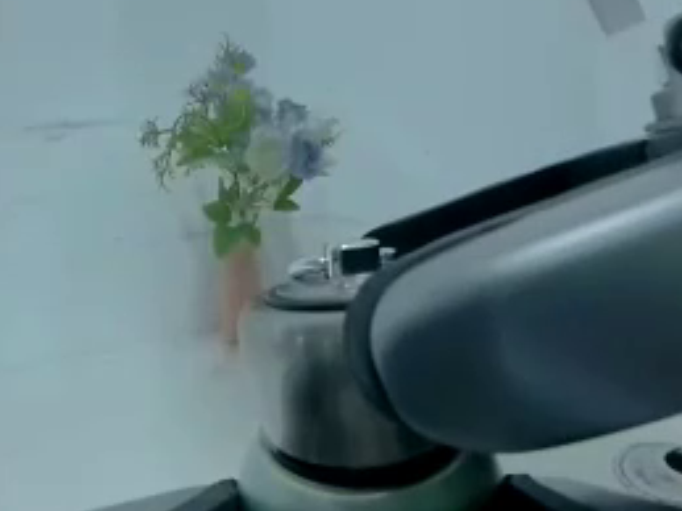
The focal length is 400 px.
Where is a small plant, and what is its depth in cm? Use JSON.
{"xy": [264, 143], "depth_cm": 30.6}
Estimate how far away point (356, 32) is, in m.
0.595
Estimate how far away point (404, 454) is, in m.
0.083
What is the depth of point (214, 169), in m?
0.363
